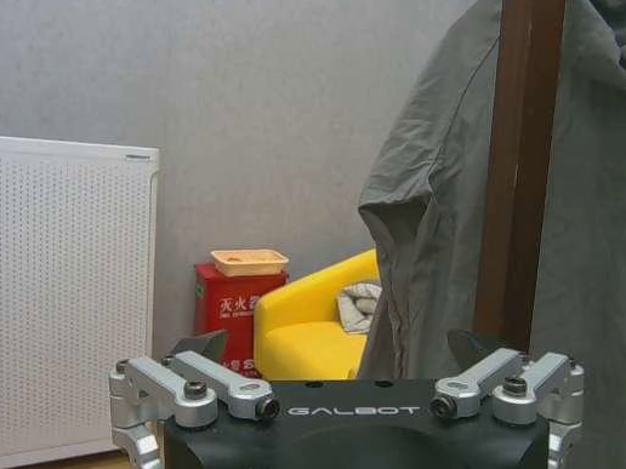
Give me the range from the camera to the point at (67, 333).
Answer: Somewhere near 1.530 metres.
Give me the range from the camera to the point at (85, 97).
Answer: Somewhere near 1.779 metres.
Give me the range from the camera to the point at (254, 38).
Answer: Somewhere near 2.015 metres.
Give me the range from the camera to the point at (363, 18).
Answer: Somewhere near 2.213 metres.
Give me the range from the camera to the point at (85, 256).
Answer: Somewhere near 1.516 metres.
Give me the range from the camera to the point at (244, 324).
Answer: Somewhere near 1.984 metres.
